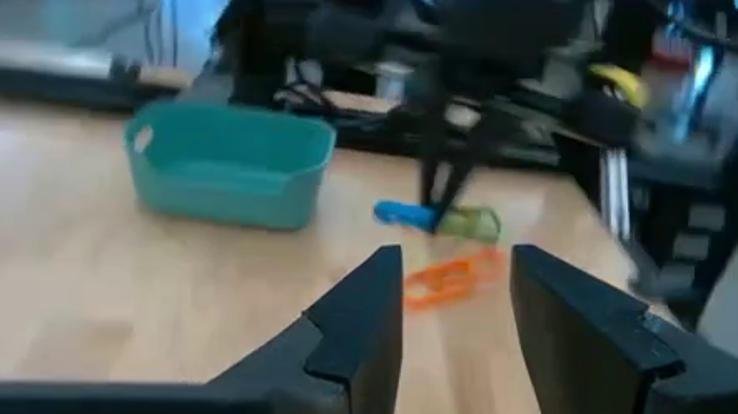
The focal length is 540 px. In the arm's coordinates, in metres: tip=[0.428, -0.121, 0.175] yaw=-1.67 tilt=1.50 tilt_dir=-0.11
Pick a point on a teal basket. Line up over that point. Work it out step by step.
Teal basket: at (227, 161)
Going straight down, the gripper lands: below the picture
Gap right in the picture ≈ -0.144 m
Gap up in the picture ≈ 0.356 m
Picture right, in the arm's axes = (cos(yaw), sin(yaw)) = (cos(-1.67), sin(-1.67)) = (-0.099, -0.995)
Picture up, in the arm's axes = (-sin(yaw), cos(yaw)) = (0.995, -0.099)
Move = gap right × picture right + gap up × picture up = -0.144 × (-0.099, -0.995) + 0.356 × (0.995, -0.099) = (0.368, 0.108) m
Goal = tip + move = (0.428, -0.121) + (0.368, 0.108) = (0.796, -0.013) m
Distance to move = √(0.368² + 0.108²) = 0.384 m
Lined up already (within 0.02 m)? 0.384 ≥ 0.02, so no
